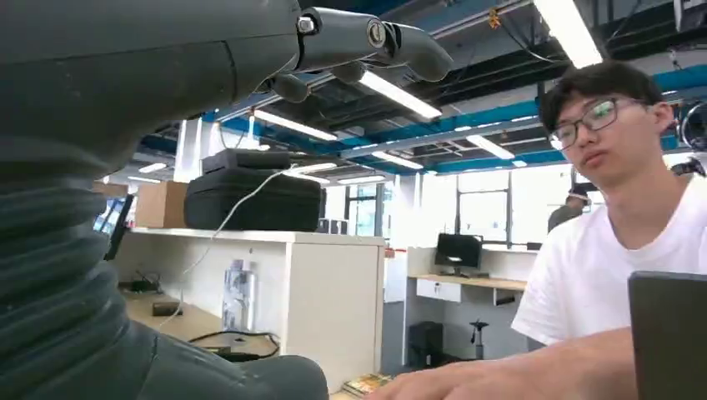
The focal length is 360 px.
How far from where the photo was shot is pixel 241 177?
24.44 inches

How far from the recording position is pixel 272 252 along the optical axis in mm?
854

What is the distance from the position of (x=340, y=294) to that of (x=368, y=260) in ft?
0.249

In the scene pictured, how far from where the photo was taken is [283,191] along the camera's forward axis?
645 mm

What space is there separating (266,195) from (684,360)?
1.825 feet

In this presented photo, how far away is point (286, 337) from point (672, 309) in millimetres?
424

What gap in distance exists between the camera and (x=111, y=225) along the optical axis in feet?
3.926

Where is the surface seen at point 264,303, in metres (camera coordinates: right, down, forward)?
(-0.211, 0.243, 0.873)

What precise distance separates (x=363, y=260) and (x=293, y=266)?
133 millimetres

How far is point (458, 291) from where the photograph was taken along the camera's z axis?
2.771m

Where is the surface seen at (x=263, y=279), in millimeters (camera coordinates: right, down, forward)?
(-215, 186, 880)

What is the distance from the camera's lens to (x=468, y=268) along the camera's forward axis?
2928mm

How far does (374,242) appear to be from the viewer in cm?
61.1

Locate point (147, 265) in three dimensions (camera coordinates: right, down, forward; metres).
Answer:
(-0.834, 0.254, 1.465)

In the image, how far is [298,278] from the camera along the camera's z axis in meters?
0.508

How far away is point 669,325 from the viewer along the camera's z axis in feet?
0.597
